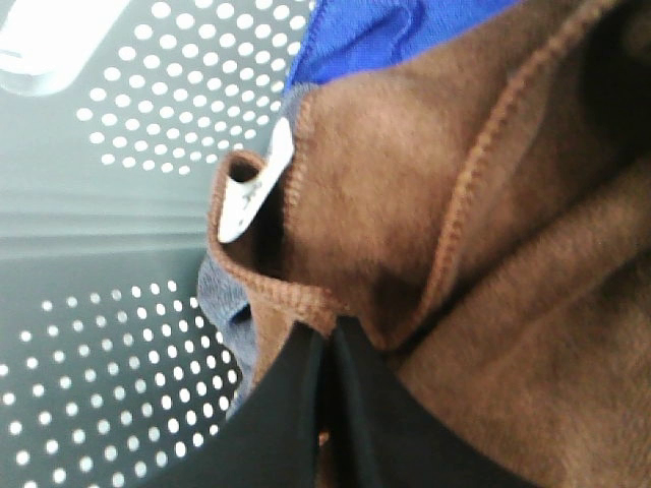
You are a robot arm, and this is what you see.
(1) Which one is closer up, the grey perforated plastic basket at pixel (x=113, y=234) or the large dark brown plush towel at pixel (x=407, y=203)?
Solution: the large dark brown plush towel
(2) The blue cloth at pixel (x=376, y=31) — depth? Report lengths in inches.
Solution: about 8.1 inches
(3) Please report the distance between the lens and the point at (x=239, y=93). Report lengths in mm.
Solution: about 228 millimeters
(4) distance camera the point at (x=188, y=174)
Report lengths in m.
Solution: about 0.253 meters
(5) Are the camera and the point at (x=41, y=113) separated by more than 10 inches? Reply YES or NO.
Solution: NO
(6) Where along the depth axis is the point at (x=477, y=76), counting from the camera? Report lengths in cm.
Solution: about 13.5 centimeters
